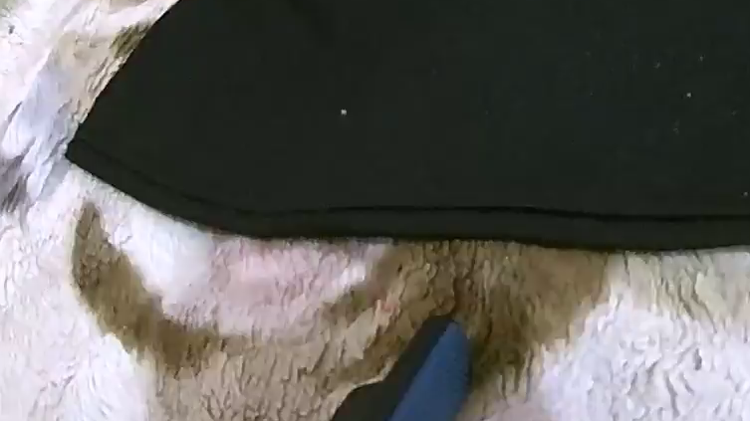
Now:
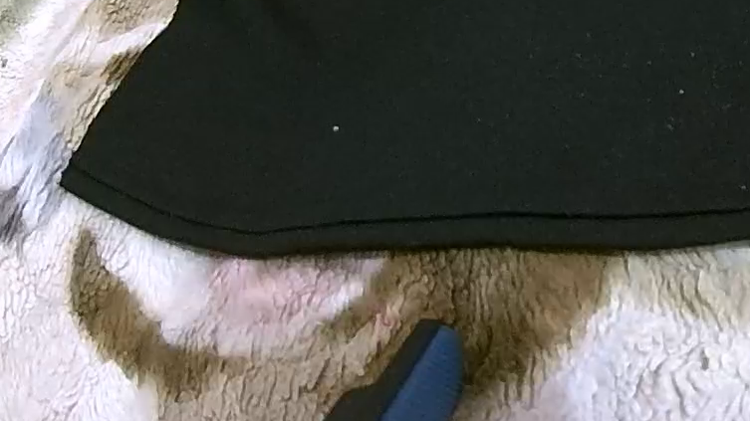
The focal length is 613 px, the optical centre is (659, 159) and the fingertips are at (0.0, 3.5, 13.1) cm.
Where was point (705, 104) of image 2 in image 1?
[711, 109]
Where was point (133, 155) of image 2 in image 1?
[140, 129]
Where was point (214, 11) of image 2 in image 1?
out of view
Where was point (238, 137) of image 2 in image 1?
[248, 115]
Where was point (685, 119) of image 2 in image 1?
[691, 124]
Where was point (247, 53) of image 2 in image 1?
[260, 31]
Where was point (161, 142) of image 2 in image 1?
[167, 118]
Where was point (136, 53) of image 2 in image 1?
[146, 26]
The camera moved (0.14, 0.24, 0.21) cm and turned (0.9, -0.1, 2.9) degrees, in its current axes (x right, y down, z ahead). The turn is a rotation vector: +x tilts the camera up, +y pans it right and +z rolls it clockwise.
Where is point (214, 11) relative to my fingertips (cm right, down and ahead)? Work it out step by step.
Same point in image 1: out of view, so can't triangulate
Estimated depth ≈ 17.3 cm
Right of the camera ≈ -16.0 cm
Down from the camera ≈ -5.3 cm
Offset = (right, down, depth) - fingertips = (-16.0, -5.3, 17.3) - (0.0, 3.5, 13.1) = (-16.0, -8.8, 4.2) cm
Between the fingers? no
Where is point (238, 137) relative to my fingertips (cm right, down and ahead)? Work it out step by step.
Same point in image 1: (248, 115)
Lens distortion: too large to triangulate
Estimated depth ≈ 14.8 cm
Right of the camera ≈ -12.3 cm
Down from the camera ≈ -0.6 cm
Offset = (right, down, depth) - fingertips = (-12.3, -0.6, 14.8) - (0.0, 3.5, 13.1) = (-12.3, -4.1, 1.7) cm
Between the fingers? no
